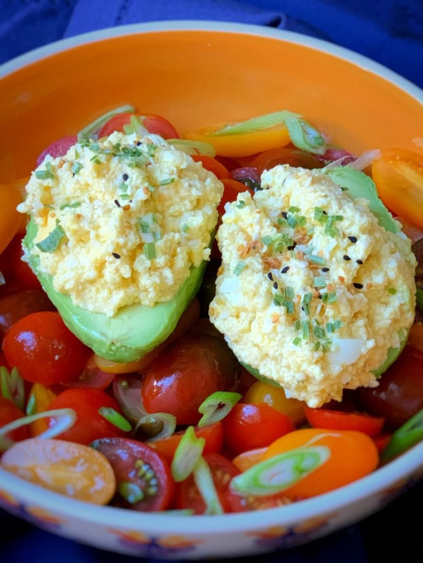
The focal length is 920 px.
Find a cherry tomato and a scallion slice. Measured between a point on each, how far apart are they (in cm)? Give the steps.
Cherry tomato: at (337, 465), depth ≈ 27.1 cm
Scallion slice: at (187, 454), depth ≈ 28.4 cm
Gap in the image plane ≈ 4.5 cm
Depth gap = 28.4 - 27.1 = 1.3 cm
Total distance = sqrt(gap in the image plane^2 + depth gap^2) = sqrt(4.5^2 + 1.3^2) = 4.7 cm
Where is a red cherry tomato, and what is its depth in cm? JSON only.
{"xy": [188, 376], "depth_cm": 30.4}
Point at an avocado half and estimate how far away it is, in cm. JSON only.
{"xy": [386, 221], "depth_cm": 32.1}
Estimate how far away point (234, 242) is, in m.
0.305
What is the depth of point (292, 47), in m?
0.376
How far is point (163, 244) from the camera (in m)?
0.300
